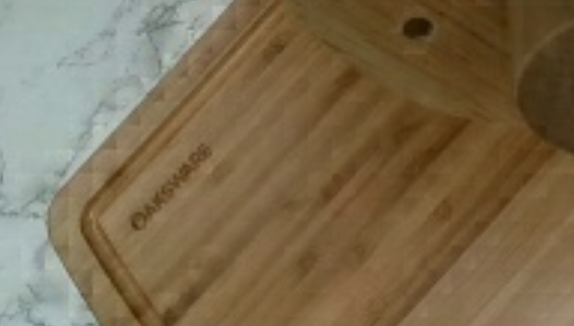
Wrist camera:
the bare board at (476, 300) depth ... 0.376m.
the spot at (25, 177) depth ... 0.474m.
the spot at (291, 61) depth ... 0.421m.
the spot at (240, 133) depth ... 0.422m.
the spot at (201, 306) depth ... 0.414m.
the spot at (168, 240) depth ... 0.424m.
